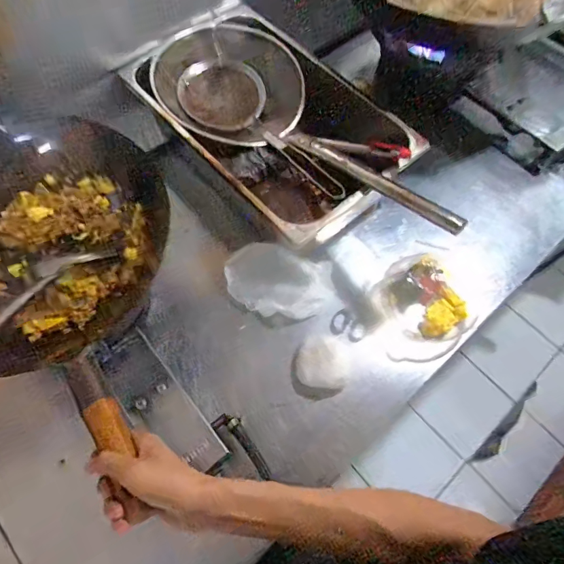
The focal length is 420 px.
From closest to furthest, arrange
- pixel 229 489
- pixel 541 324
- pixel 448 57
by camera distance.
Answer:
pixel 229 489 < pixel 448 57 < pixel 541 324

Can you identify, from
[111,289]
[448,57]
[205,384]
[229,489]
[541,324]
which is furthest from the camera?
[541,324]

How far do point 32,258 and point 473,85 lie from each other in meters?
0.898

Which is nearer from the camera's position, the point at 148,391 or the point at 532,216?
the point at 148,391

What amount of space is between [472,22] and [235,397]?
79.3cm

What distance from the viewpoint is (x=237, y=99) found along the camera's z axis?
0.864 metres

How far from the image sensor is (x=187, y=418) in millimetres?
621

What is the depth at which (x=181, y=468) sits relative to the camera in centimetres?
41.1

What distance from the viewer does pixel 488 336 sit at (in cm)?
178.0

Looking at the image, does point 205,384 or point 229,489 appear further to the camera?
point 205,384

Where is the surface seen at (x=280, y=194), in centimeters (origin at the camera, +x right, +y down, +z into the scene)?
(-0.2, -17.1, 82.3)

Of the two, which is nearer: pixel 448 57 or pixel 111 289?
pixel 111 289

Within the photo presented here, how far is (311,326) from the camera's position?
2.404 ft

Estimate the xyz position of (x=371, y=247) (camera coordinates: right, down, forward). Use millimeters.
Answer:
(178, -70, 837)

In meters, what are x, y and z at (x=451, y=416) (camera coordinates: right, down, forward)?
(0.672, 0.535, 1.670)

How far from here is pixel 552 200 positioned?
88.2 cm

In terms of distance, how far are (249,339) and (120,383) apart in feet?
0.740

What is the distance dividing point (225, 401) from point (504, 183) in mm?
730

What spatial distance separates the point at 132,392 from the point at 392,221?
1.932 ft

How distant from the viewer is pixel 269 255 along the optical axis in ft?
2.468

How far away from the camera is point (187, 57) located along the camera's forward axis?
2.838 feet

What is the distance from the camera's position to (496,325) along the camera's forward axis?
176.7 centimetres

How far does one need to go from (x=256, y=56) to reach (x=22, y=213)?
21.40 inches
